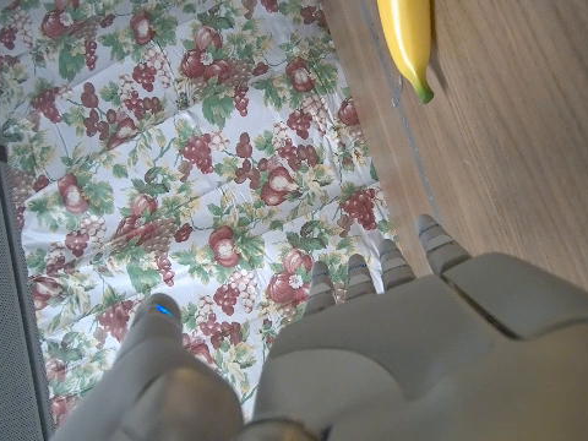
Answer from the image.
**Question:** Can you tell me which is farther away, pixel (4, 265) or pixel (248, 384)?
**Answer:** Pixel (4, 265)

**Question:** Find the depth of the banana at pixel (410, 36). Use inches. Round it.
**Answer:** 8 inches

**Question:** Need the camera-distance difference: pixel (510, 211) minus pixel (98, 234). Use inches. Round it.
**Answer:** -21 inches

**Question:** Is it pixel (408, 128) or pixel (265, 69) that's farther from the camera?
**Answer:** Pixel (265, 69)

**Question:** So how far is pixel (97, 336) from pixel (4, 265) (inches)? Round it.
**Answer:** 40 inches

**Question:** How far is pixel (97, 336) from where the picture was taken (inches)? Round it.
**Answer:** 26 inches

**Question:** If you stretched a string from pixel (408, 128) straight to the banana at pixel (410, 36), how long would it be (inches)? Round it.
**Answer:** 5 inches

